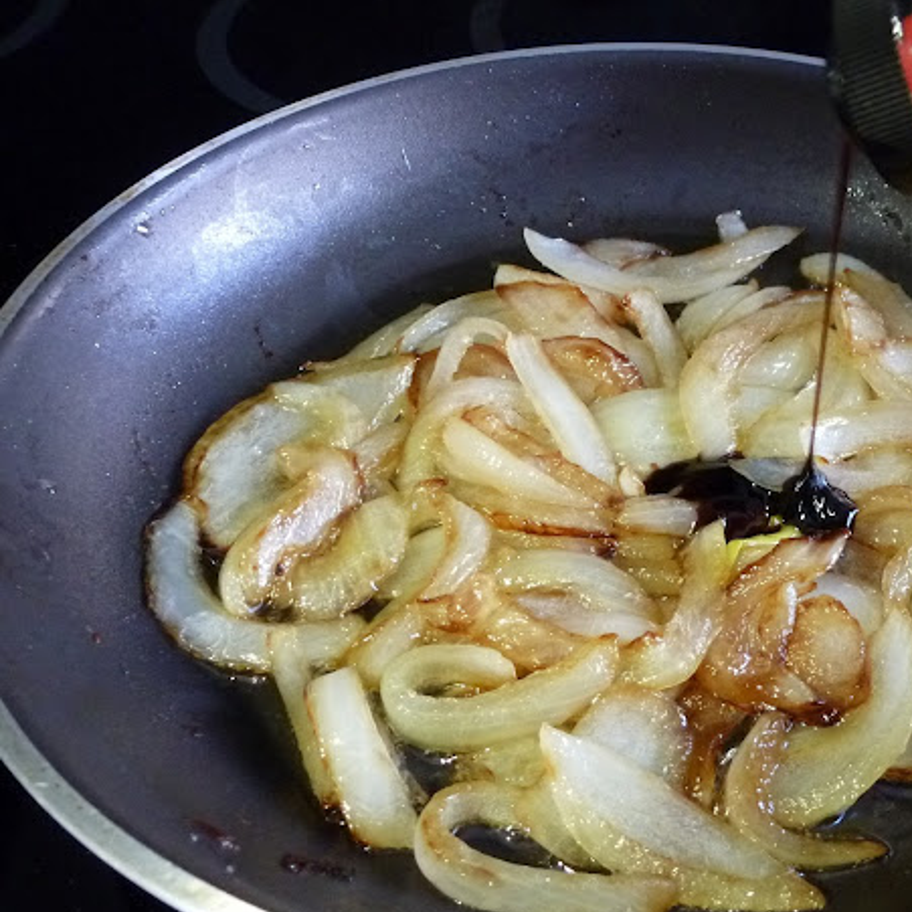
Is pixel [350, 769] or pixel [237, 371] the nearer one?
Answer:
pixel [350, 769]
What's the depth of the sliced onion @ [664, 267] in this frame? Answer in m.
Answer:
0.433 m
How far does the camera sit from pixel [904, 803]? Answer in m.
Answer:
0.342 m
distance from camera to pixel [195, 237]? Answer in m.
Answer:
0.407 m
